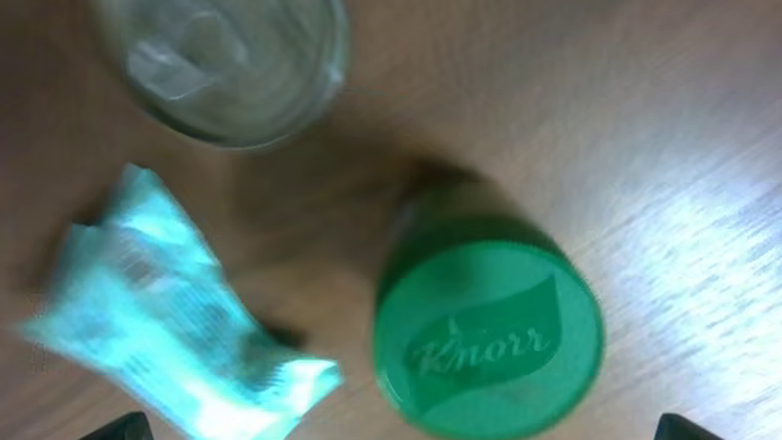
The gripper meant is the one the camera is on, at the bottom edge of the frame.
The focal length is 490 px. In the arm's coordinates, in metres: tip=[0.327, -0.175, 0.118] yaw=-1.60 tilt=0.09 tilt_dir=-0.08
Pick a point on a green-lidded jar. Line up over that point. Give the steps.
Green-lidded jar: at (488, 333)
Spot straight below the gripper: (405, 332)
Offset right in the picture ≈ 0.023 m
Offset up in the picture ≈ 0.000 m
Picture right, in the arm's axes = (cos(yaw), sin(yaw)) = (cos(-1.60), sin(-1.60)) = (-0.029, -1.000)
Picture up, in the arm's axes = (-sin(yaw), cos(yaw)) = (1.000, -0.029)
Move = offset right × picture right + offset up × picture up = 0.023 × (-0.029, -1.000) + 0.000 × (1.000, -0.029) = (-0.001, -0.023) m
Goal = tip + move = (0.327, -0.175) + (-0.001, -0.023) = (0.326, -0.198) m
Length of the move = √((-0.001)² + (-0.023)²) = 0.023 m
Lined up before the move (within 0.02 m)? 0.023 ≥ 0.02, so no
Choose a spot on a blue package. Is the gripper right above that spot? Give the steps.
Blue package: at (146, 318)
Spot straight below the gripper: (405, 332)
Offset right in the picture ≈ -0.100 m
Offset up in the picture ≈ -0.021 m (measured in the arm's xy plane; from this camera angle, the point appears above the landing spot)
Picture right, in the arm's axes = (cos(yaw), sin(yaw)) = (cos(-1.60), sin(-1.60)) = (-0.029, -1.000)
Picture up, in the arm's axes = (-sin(yaw), cos(yaw)) = (1.000, -0.029)
Move = offset right × picture right + offset up × picture up = -0.100 × (-0.029, -1.000) + (-0.021) × (1.000, -0.029) = (-0.018, 0.101) m
Goal = tip + move = (0.327, -0.175) + (-0.018, 0.101) = (0.309, -0.074) m
Length of the move = √((-0.018)² + 0.101²) = 0.103 m
Lined up (within 0.02 m)? 0.103 ≥ 0.02, so no
